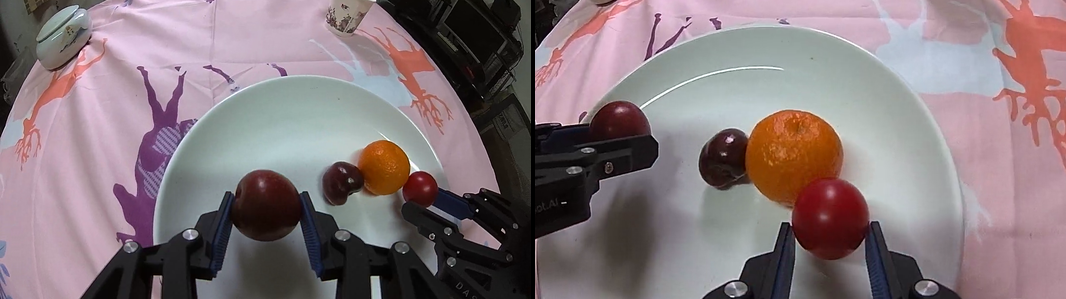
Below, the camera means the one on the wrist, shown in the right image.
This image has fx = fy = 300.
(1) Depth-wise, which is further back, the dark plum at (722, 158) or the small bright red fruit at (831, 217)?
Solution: Probably the dark plum.
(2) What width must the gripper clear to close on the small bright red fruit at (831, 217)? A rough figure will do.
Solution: 0.03m, roughly.
